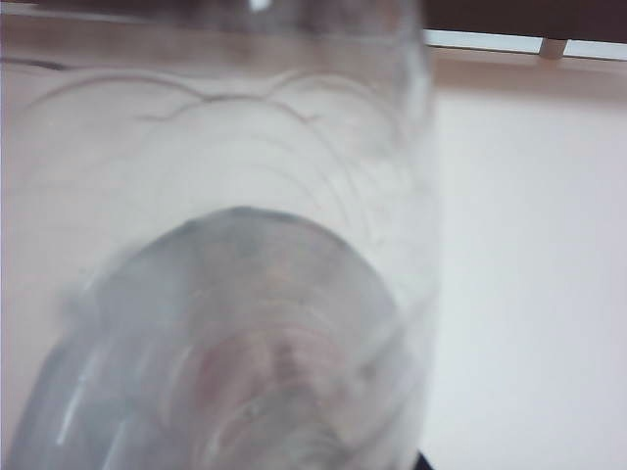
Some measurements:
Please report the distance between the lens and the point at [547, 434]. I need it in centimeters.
19.7 centimeters

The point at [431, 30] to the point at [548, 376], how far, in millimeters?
404 millimeters

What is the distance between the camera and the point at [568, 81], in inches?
17.7 inches

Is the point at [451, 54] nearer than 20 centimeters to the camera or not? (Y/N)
N

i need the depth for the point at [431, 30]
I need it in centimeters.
49.4 centimeters

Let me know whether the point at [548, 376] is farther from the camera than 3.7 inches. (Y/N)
Y

